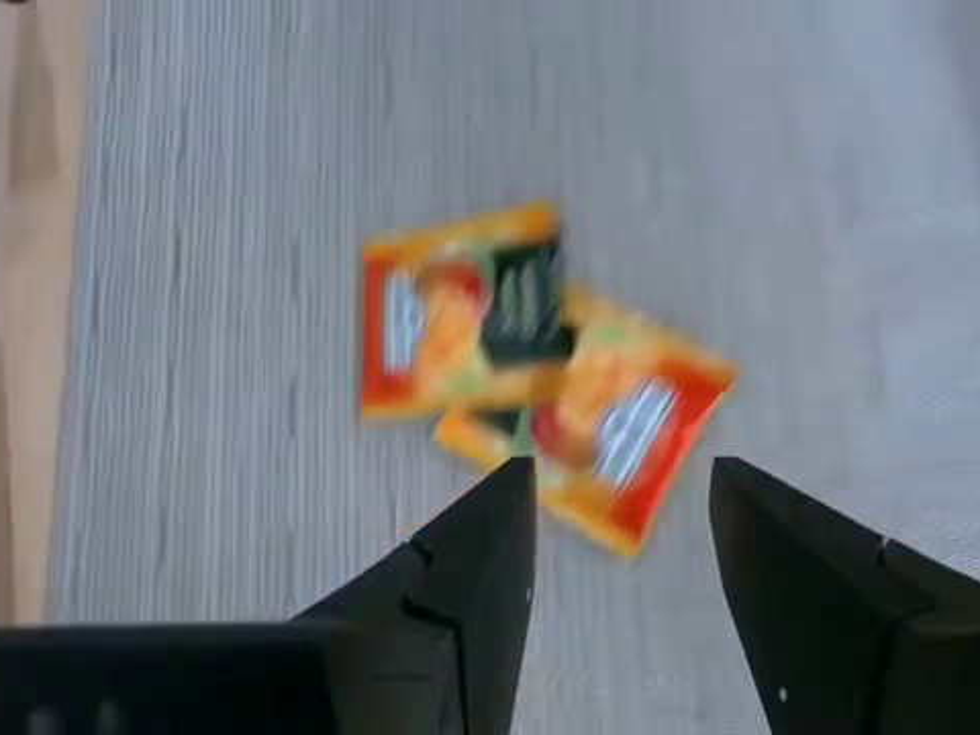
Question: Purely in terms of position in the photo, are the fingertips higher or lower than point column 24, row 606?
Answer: Higher.

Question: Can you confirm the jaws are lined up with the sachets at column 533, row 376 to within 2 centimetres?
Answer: Nope.

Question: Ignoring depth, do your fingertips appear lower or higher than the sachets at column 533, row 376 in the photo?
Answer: Lower.

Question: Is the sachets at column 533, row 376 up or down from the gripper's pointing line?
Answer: Down.

